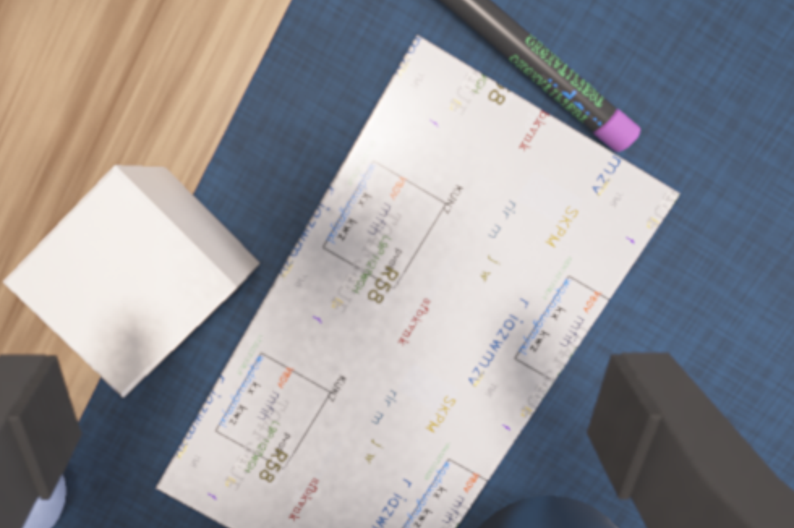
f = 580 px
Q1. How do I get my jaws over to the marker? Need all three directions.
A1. right: 69 mm; up: 41 mm; forward: 145 mm

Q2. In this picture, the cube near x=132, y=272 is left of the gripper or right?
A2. left

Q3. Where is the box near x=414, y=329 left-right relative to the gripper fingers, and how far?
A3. right: 30 mm

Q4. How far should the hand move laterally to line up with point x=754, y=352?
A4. right: 180 mm

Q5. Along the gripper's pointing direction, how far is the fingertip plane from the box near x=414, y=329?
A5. 86 mm

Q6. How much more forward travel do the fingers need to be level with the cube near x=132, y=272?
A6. 76 mm

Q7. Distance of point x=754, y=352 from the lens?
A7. 246 mm

